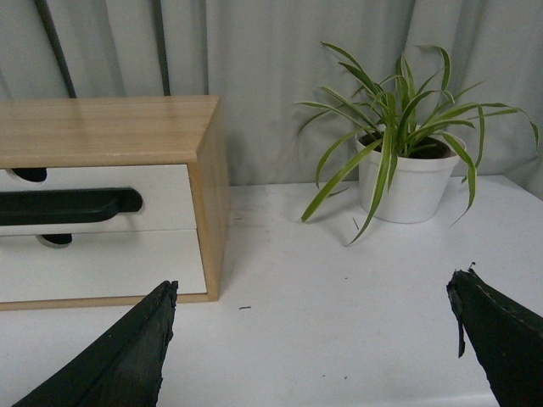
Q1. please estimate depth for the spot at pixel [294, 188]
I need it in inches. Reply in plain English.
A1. In camera coordinates, the spot at pixel [294, 188] has a depth of 27.7 inches.

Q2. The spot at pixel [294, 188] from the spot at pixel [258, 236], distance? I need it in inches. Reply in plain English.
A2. The real-world distance between the spot at pixel [294, 188] and the spot at pixel [258, 236] is approximately 7.1 inches.

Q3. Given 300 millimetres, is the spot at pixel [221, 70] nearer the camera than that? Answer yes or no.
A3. No.

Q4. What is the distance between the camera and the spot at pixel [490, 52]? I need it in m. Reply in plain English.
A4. Relative to the camera, the spot at pixel [490, 52] sits at a depth of 0.563 metres.

